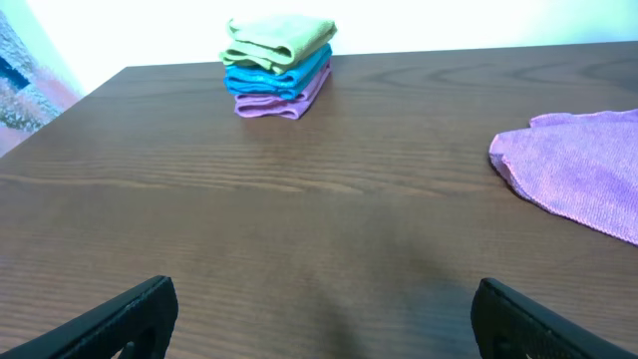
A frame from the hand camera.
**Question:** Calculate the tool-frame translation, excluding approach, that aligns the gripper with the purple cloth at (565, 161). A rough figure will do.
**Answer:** right by 9 inches / down by 2 inches

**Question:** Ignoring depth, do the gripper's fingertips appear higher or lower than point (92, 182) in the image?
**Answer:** lower

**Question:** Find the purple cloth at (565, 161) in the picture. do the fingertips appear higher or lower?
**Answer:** lower

